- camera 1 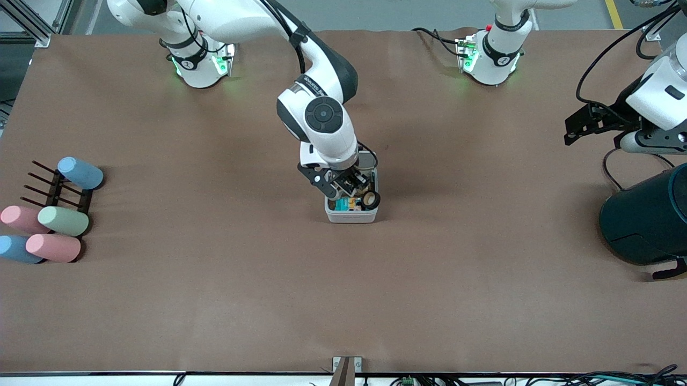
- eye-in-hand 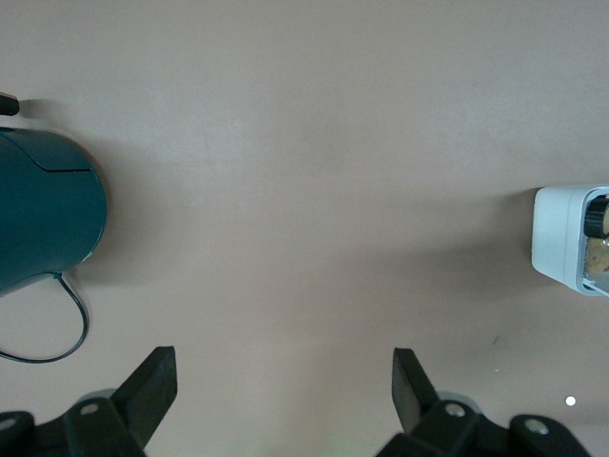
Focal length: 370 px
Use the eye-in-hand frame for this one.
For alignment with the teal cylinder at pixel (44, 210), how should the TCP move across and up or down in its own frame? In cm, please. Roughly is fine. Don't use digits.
Left: thirty-one centimetres; up: six centimetres.

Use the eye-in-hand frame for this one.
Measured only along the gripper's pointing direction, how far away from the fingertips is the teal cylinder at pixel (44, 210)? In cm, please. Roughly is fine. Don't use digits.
Twenty-nine centimetres.

